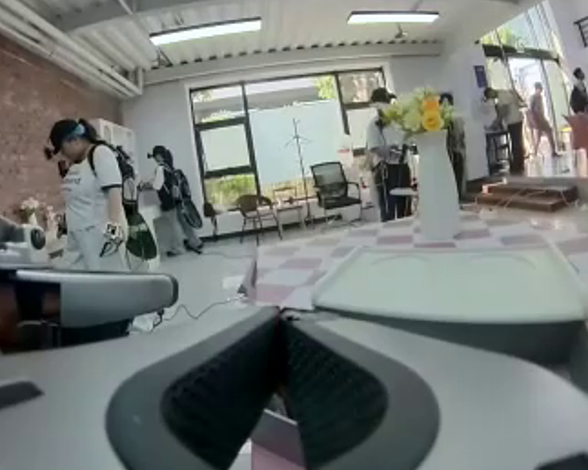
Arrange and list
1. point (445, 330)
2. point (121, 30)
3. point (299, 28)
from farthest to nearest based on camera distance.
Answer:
point (299, 28), point (121, 30), point (445, 330)

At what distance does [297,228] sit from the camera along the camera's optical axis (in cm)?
422.4

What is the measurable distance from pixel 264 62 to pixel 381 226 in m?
4.055

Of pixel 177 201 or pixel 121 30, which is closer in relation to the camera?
pixel 121 30

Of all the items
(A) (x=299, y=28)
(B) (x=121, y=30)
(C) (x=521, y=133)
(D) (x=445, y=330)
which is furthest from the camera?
(C) (x=521, y=133)

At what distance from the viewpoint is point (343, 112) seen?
13.578 ft

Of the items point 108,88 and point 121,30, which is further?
point 108,88

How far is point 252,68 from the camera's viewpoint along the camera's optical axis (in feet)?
12.445

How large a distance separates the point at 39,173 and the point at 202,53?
284.4 centimetres

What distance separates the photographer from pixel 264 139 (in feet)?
13.572

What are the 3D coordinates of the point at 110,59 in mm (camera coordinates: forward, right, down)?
(2938, -2684, -2408)

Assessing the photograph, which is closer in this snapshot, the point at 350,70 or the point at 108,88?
the point at 108,88

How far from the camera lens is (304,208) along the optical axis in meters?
4.278

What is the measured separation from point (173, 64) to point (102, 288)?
4.728 metres

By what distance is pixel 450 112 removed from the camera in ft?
1.649

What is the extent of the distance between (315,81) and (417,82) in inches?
70.46

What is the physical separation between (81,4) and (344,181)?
389.2 centimetres

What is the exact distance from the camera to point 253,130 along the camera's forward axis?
13.376 feet

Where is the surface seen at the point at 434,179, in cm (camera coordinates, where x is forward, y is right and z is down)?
(56.6, 31.0, -11.1)

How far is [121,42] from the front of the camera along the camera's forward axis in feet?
8.526

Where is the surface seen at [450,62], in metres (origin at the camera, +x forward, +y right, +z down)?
(3.913, 2.871, -2.896)

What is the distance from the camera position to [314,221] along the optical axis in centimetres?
434.4

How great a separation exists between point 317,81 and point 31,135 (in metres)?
3.967
